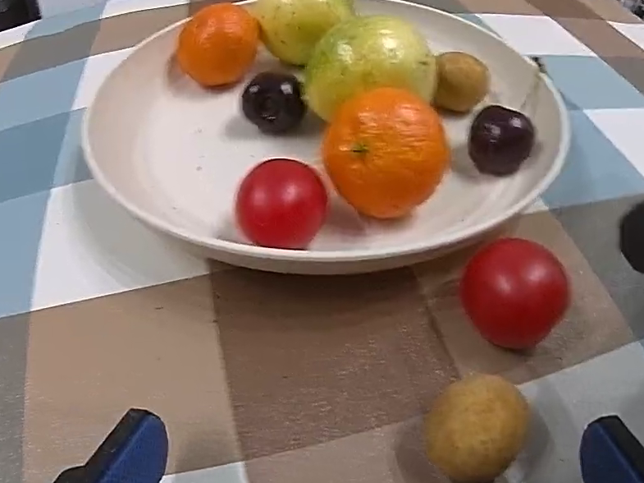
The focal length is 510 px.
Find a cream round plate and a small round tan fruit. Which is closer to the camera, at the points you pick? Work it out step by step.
Cream round plate: pixel (138, 165), depth ≈ 18.1 cm
Small round tan fruit: pixel (475, 428), depth ≈ 10.8 cm
Depths: 10.8 < 18.1
Closer: small round tan fruit
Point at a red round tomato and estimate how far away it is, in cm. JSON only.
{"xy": [513, 292], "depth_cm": 13.1}
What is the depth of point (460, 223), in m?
0.17
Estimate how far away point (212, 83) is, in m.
0.22
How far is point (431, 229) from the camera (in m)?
0.17
